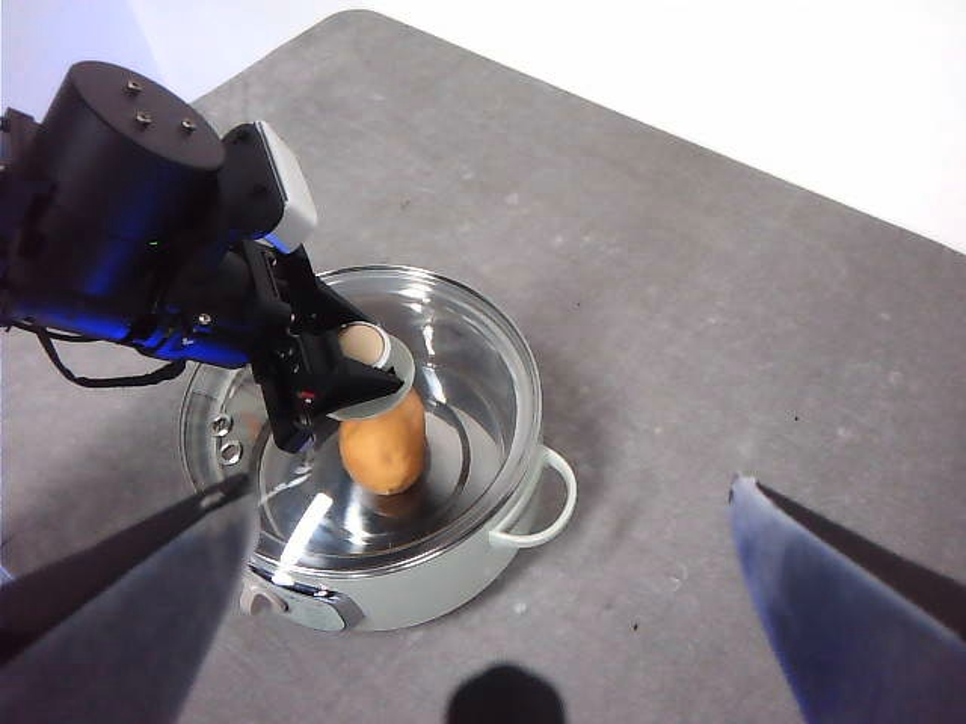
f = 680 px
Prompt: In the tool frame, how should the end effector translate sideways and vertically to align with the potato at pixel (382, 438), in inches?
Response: left: 3.1 inches / down: 6.1 inches

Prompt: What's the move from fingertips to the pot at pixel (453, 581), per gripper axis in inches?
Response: left: 1.0 inches / down: 8.9 inches / forward: 9.8 inches

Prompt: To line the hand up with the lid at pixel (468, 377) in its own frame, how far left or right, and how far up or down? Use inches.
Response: left: 0.8 inches / down: 5.3 inches

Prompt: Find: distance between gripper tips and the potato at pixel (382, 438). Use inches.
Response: 14.1 inches

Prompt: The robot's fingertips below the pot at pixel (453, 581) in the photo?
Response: no

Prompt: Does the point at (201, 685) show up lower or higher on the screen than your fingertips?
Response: lower

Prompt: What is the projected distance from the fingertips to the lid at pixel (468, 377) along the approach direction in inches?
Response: 14.9 inches

